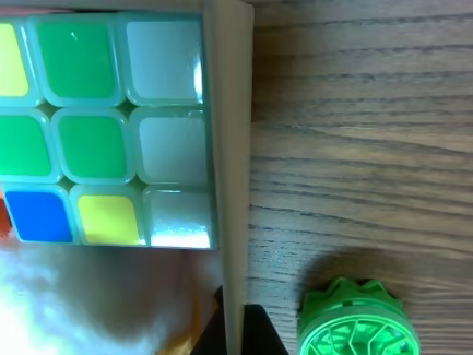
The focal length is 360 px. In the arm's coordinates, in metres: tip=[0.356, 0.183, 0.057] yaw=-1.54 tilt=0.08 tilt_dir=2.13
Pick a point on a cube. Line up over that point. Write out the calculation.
Cube: at (80, 126)
Going straight down, the gripper lands at: (246, 208)
Error right in the image ≈ -0.036 m
Error up in the image ≈ 0.051 m
Image right, in the arm's axes = (cos(yaw), sin(yaw)) = (cos(-1.54), sin(-1.54)) = (0.031, -1.000)
Image up, in the arm's axes = (-sin(yaw), cos(yaw)) = (1.000, 0.031)
Move = error right × image right + error up × image up = -0.036 × (0.031, -1.000) + 0.051 × (1.000, 0.031) = (0.050, 0.038) m
New position = tip + move = (0.356, 0.183) + (0.050, 0.038) = (0.406, 0.221) m
Distance to move = √(0.050² + 0.038²) = 0.063 m
Already lined up (within 0.02 m)? 0.063 ≥ 0.02, so no
